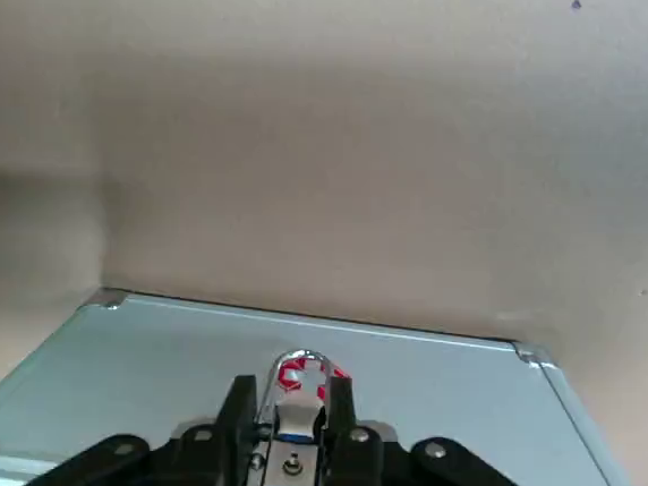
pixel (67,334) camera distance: 19 cm
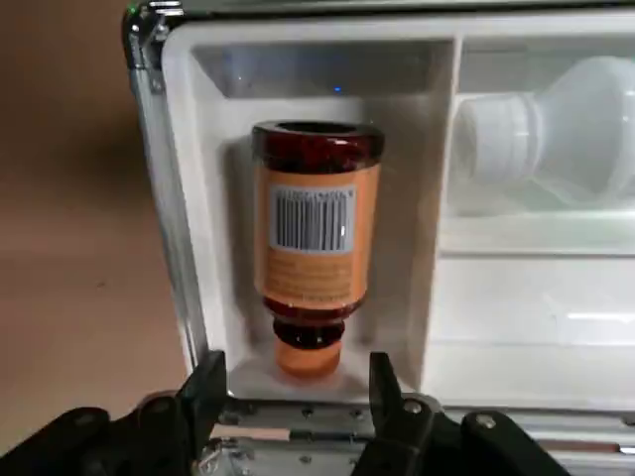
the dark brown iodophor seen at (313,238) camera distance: 13 cm
